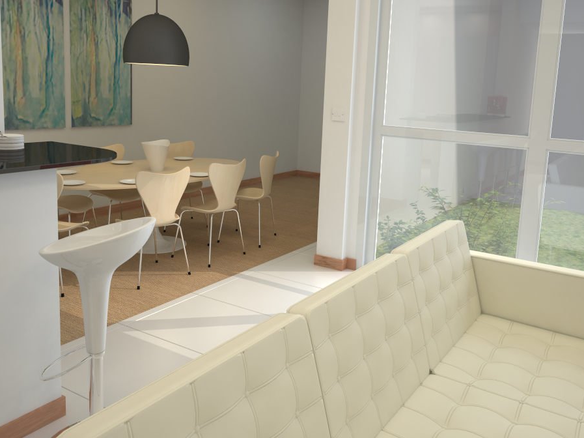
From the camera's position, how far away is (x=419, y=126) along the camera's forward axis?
15.1ft

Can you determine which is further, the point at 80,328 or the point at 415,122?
the point at 415,122

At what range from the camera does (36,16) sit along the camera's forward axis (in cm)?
556

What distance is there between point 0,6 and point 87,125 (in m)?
1.47

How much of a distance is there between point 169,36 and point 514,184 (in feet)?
10.3

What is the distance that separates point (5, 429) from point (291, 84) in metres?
7.76

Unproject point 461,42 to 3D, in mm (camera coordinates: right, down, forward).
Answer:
(1299, -1344, 4299)

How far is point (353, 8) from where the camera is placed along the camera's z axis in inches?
179

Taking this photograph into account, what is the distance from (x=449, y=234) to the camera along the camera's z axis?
2.79 meters

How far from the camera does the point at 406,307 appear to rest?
7.47ft

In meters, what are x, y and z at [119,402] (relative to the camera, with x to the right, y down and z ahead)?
(-0.36, 0.38, 1.23)

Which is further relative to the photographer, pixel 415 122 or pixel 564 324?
pixel 415 122

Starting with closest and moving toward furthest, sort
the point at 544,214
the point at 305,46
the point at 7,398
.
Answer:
the point at 7,398, the point at 544,214, the point at 305,46

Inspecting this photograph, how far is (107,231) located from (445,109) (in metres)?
2.93

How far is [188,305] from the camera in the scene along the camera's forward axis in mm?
4162

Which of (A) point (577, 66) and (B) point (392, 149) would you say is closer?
(A) point (577, 66)

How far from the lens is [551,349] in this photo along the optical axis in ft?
8.72

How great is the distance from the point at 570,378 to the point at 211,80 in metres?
6.44

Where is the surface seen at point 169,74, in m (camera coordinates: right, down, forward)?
(-1.55, -1.82, 7.19)

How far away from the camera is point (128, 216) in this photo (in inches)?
263

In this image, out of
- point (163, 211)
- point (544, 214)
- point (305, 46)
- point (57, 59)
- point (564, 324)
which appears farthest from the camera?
point (305, 46)

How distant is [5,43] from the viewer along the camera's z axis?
17.6 feet

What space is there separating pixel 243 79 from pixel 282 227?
297 centimetres
